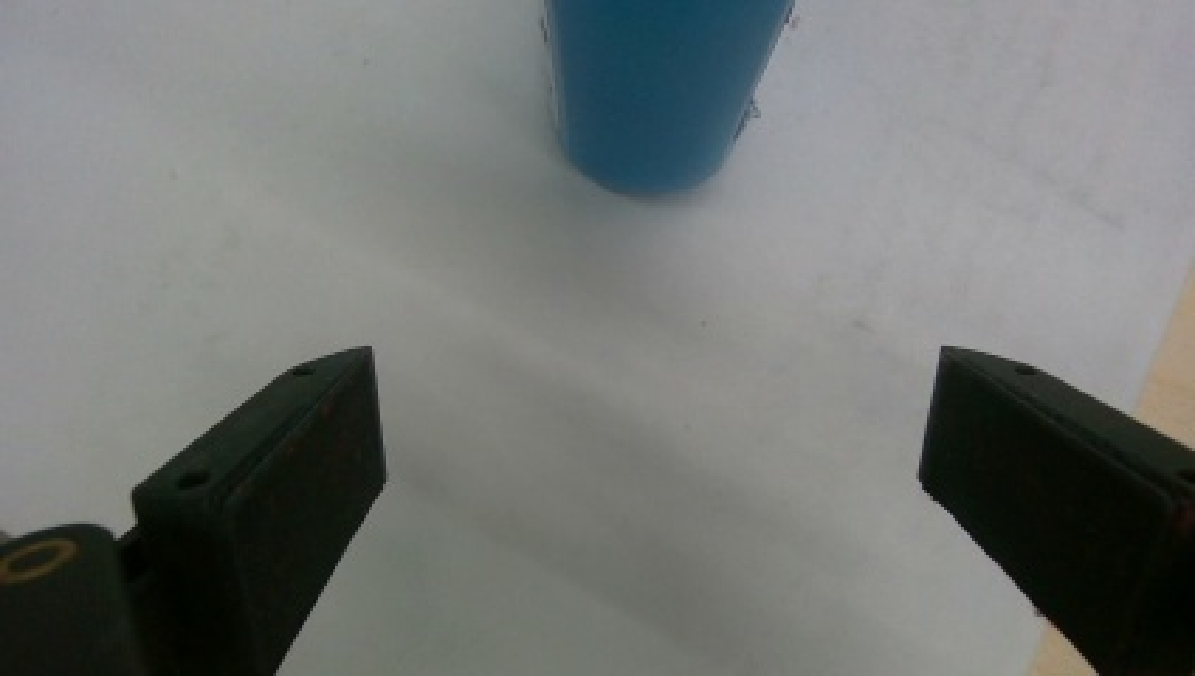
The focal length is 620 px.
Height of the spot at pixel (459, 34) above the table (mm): 0
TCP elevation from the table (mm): 36
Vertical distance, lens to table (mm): 149
